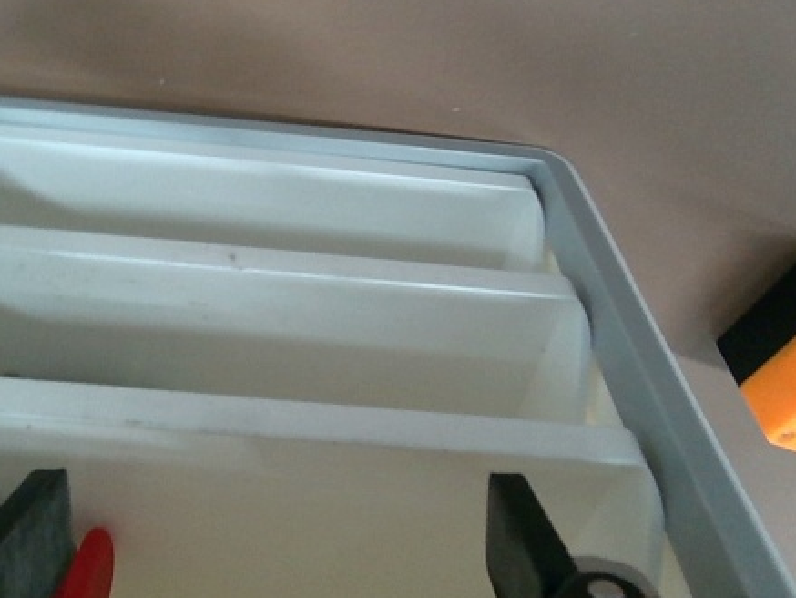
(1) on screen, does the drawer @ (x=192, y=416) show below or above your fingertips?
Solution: Above.
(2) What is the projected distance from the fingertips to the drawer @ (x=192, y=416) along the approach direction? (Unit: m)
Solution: 0.026 m.
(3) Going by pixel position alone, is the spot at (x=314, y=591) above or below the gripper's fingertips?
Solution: Below.
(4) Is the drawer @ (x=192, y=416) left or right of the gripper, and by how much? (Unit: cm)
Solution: Left by 2.5 cm.
